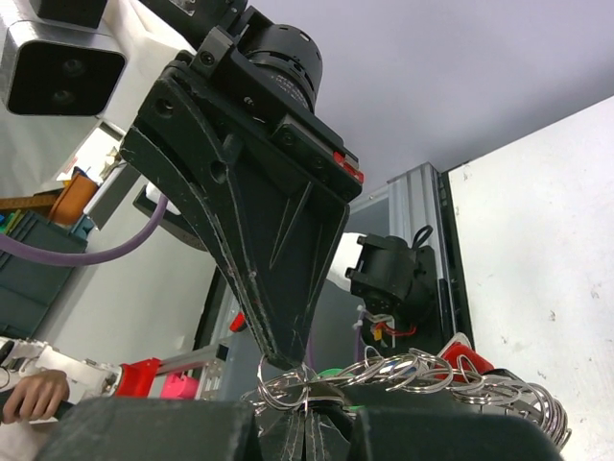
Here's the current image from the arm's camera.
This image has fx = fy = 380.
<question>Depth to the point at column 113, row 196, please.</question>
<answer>24.7 in</answer>
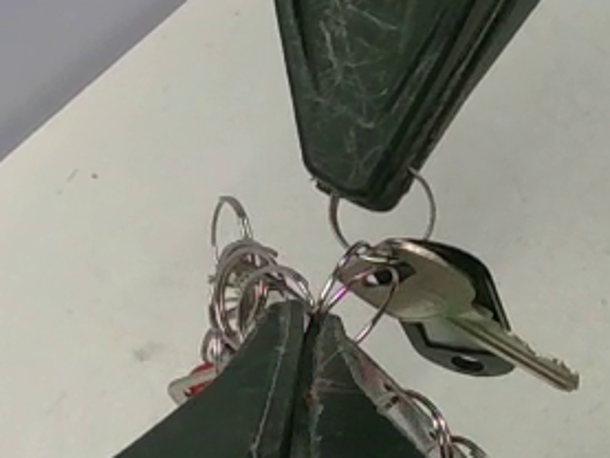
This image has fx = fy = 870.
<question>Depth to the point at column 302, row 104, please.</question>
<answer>5.7 in</answer>
